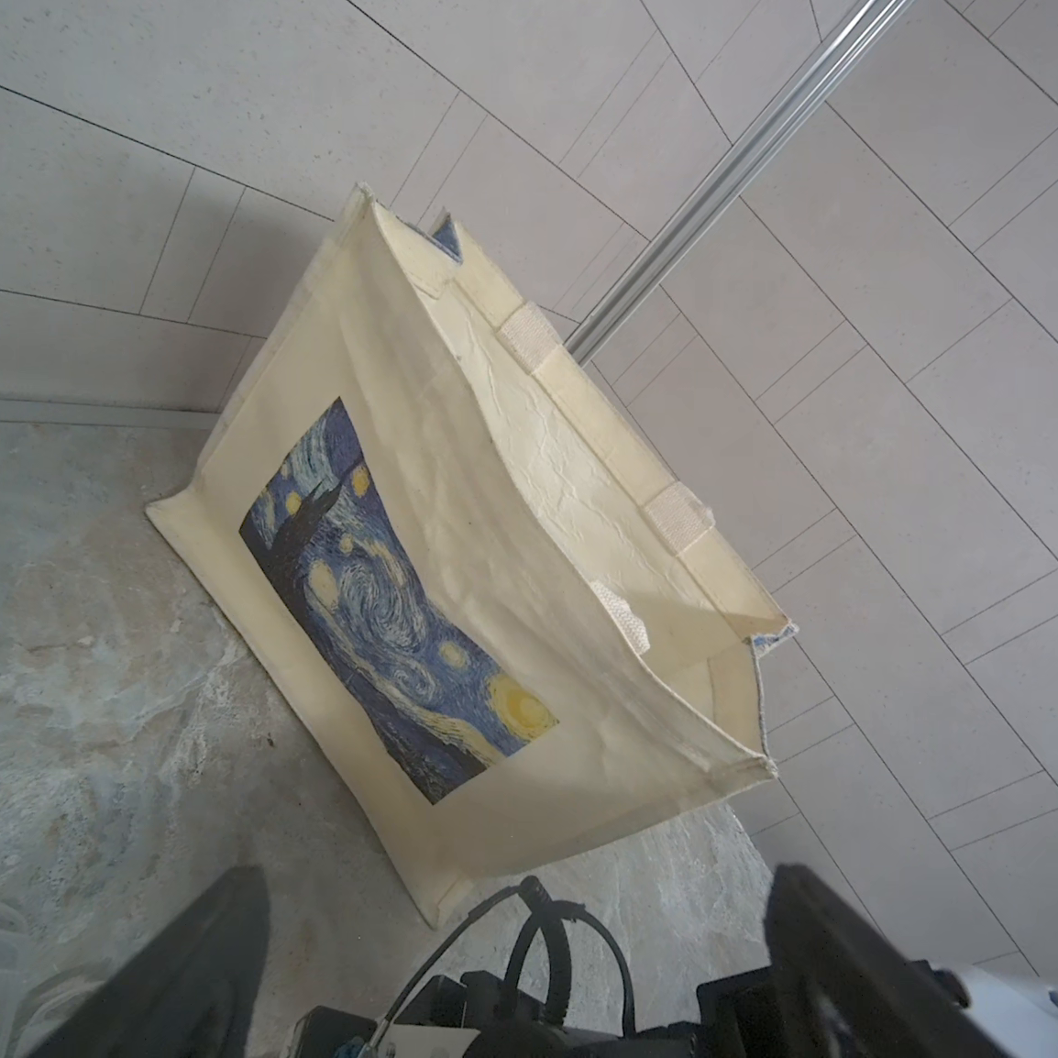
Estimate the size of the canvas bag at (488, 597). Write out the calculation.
Physical span ~ 34.8 cm
Endpoints: (288, 306), (646, 826)
Span in pixels = sqrt((646 - 288)**2 + (826 - 306)**2) = 631 px
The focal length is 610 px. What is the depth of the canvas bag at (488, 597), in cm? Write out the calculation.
Depth = focal length * physical span / span in pixels = 610 * 34.8 / 631 = 33.6 cm
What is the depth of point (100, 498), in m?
0.438
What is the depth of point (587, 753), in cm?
34.1
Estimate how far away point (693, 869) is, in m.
0.636
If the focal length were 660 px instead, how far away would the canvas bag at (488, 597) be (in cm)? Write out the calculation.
Depth = focal length * physical span / span in pixels = 660 * 34.8 / 631 = 36.4 cm
